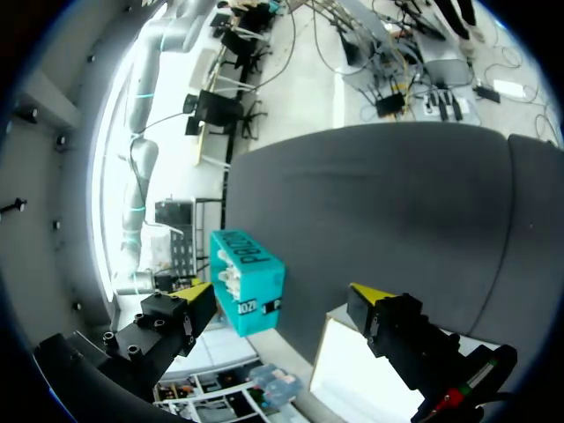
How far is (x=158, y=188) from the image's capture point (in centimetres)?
257.5

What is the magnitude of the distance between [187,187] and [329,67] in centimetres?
274.8

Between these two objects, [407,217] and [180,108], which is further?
[180,108]

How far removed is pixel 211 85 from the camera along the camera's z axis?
7.529 feet

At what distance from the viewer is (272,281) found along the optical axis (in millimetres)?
573

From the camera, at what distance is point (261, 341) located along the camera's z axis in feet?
7.90

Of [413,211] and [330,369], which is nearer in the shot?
[413,211]

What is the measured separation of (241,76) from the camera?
9.805 feet

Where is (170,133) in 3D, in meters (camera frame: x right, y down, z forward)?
(-1.910, -1.412, 2.502)

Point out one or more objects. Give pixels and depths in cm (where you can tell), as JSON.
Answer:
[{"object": "distant shoebox", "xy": [251, 282], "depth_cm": 52.6}, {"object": "white box", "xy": [352, 378]}]

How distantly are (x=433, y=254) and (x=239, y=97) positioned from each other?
3.98 m

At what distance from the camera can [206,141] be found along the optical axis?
296.0 centimetres

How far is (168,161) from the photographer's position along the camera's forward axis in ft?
8.51

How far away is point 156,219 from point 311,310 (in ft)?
9.04

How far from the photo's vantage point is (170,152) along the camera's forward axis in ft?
8.46

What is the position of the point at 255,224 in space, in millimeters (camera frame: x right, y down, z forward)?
(-118, 31, 768)

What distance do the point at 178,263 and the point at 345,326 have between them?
3.06 metres
